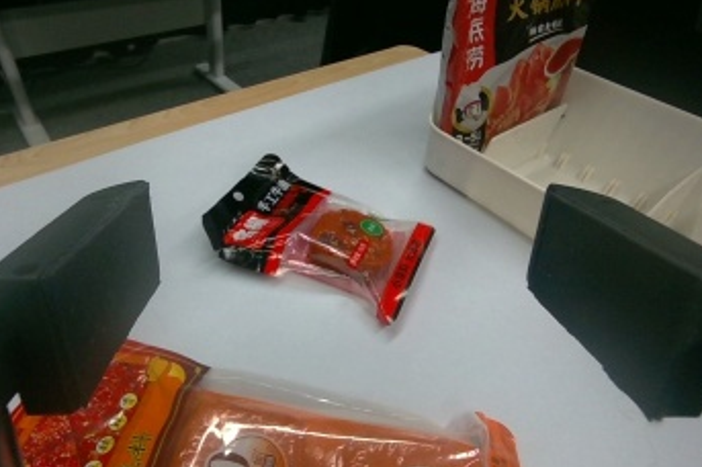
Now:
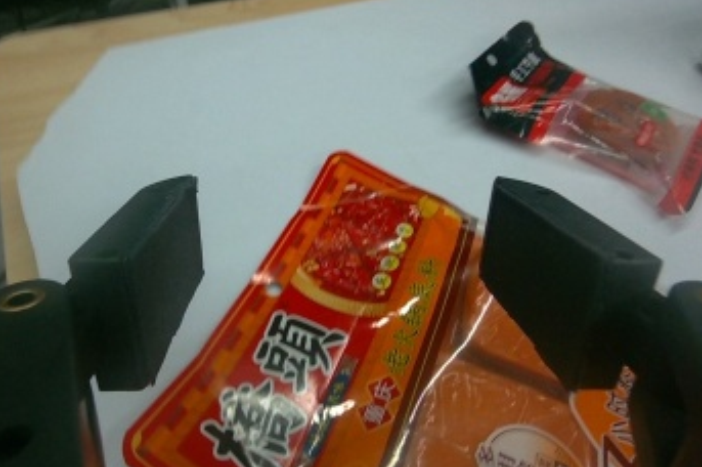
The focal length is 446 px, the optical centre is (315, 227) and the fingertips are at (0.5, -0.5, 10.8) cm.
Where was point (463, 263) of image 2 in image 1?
[172, 430]
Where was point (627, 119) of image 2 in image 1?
[346, 241]
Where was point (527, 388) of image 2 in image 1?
out of view
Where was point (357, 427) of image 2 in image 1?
out of view
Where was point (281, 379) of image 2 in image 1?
out of view
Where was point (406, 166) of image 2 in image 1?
[148, 323]
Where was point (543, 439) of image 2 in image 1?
out of view
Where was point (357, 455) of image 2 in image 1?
out of view
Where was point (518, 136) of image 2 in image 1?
[256, 271]
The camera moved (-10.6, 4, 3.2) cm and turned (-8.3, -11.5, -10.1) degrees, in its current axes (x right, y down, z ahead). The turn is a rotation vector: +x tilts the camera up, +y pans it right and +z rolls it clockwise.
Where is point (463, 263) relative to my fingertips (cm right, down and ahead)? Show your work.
In image 1: (172, 430)
Lens distortion: small
With the camera's turn undone = (172, 430) rotated by (8.3, 11.5, 10.1) degrees = (246, 331)
Parallax in x = 246 - 463 = -217 px
Pixels from centre = 246 - 315 = -69 px
Depth = (focal length · move right - pixels from centre · move ahead) / parallax = (446 · (-10.6) - (-69) · 3.2) / (-217) = (-4727.6 - (-220.8)) / (-217) = -4506.8 / (-217) = 20.8 cm
Right of the camera = (x - centre x) · depth / focal length = (463 - 315) · 20.8 / 446 = 6.9 cm
Down from the camera = (y - centre y) · depth / focal length = (263 - 227) · 20.8 / 446 = 1.7 cm
Offset = (right, down, depth) - fingertips = (6.9, 1.7, 20.8) - (0.5, -0.5, 10.8) = (6.4, 2.2, 10.0) cm
Between the fingers? no
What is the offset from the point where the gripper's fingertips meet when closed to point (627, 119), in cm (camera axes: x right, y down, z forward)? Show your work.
In image 1: (346, 241)
Lens distortion: small
With the camera's turn undone = (346, 241) rotated by (8.3, 11.5, 10.1) degrees = (441, 189)
Parallax in x = 441 - 627 = -186 px
Pixels from centre = 441 - 315 = 126 px
Depth = (focal length · move right - pixels from centre · move ahead) / parallax = (446 · (-10.6) - 126 · 3.2) / (-186) = (-4727.6 - 403.2) / (-186) = -5130.8 / (-186) = 27.6 cm
Right of the camera ≈ 19.6 cm
Down from the camera ≈ -6.8 cm
Offset = (right, down, depth) - fingertips = (19.6, -6.8, 27.6) - (0.5, -0.5, 10.8) = (19.1, -6.3, 16.8) cm
Between the fingers? no
